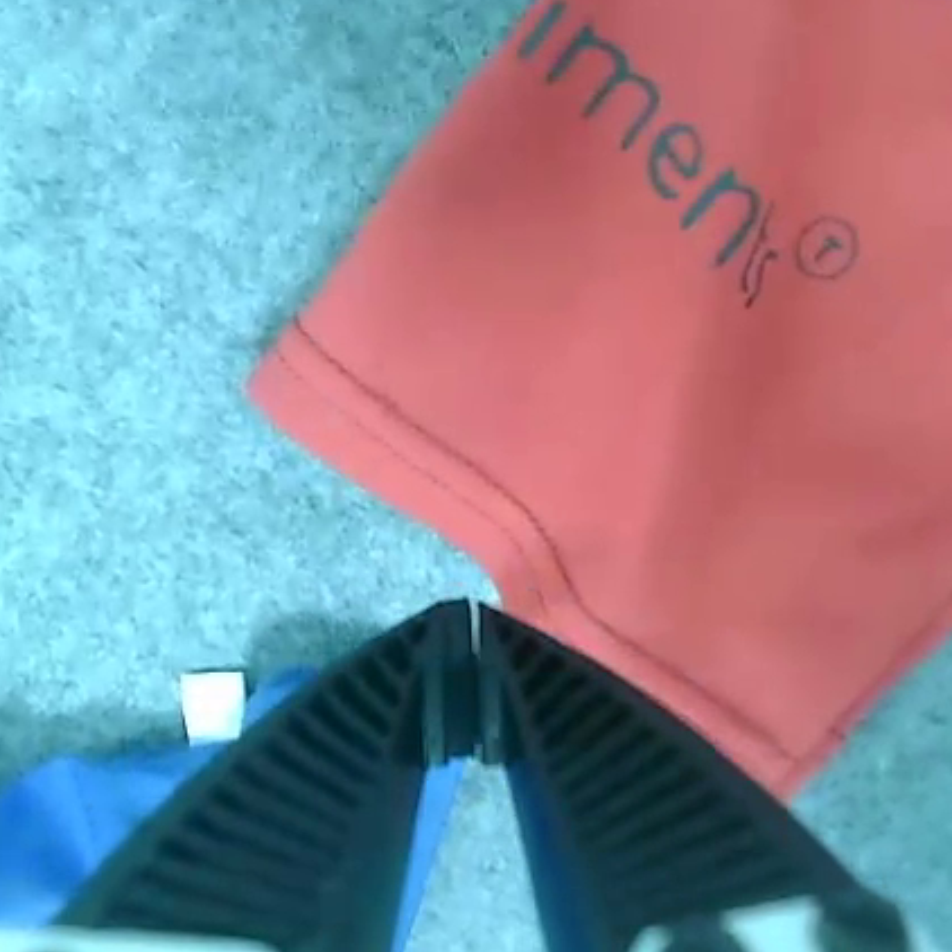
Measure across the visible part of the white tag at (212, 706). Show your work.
Physical size ≈ 1.4 cm
Opposite edges: (181, 709), (246, 703)
Size in pixels = √((246 − 181)² + (709 − 703)²) = 65 px
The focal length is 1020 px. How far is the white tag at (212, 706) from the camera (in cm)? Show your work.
Depth = focal length × physical size ÷ size in pixels = 1020 × 1.4 ÷ 65 = 22.0 cm
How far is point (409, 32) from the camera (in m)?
0.174
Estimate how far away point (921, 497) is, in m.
0.193
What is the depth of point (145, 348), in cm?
19.4
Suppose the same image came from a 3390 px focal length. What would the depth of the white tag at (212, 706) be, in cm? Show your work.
Depth = focal length × physical size ÷ size in pixels = 3390 × 1.4 ÷ 65 = 73.0 cm
